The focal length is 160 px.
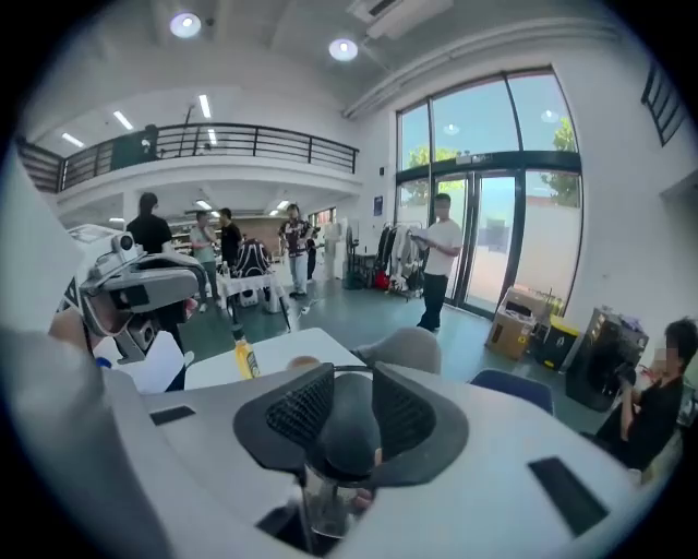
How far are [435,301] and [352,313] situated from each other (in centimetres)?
148.1

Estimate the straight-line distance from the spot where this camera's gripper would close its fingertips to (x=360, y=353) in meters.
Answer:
0.963

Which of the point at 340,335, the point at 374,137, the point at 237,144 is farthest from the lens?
the point at 374,137

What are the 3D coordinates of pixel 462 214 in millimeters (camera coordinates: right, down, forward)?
(2323, -1401, 2886)

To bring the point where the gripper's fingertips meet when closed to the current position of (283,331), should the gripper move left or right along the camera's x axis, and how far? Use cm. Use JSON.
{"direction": "left", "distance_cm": 99.9}

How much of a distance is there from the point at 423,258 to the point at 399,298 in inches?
43.17

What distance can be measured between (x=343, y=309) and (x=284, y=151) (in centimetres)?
446.0

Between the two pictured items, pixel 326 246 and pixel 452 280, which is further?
pixel 326 246

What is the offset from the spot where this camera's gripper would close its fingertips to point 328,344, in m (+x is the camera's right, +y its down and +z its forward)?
(-0.104, 0.263, 0.694)

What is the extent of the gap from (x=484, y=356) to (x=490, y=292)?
152.6 centimetres

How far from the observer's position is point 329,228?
5691mm

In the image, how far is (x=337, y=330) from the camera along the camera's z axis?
2.450m

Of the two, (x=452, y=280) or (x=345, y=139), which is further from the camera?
(x=345, y=139)

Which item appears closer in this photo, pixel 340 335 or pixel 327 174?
pixel 340 335

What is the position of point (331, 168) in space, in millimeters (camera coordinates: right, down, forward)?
(-577, -3313, 4235)

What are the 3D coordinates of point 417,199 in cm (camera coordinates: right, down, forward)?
(169.9, -212.2, 378.8)

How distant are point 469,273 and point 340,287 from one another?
311.6cm

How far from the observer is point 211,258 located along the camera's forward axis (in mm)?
2605

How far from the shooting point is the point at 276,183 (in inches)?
152.55

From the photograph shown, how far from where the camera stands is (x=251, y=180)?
3.389 metres

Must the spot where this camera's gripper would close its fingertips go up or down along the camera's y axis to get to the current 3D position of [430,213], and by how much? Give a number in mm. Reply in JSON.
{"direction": "up", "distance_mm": 1652}

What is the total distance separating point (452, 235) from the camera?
1.726 meters

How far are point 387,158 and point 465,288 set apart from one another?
3913mm

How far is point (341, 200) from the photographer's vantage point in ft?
19.590

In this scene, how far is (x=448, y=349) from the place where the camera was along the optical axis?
1.987 metres

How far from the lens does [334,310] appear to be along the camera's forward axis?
309.6 centimetres

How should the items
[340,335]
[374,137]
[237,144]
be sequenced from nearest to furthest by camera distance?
[340,335]
[237,144]
[374,137]
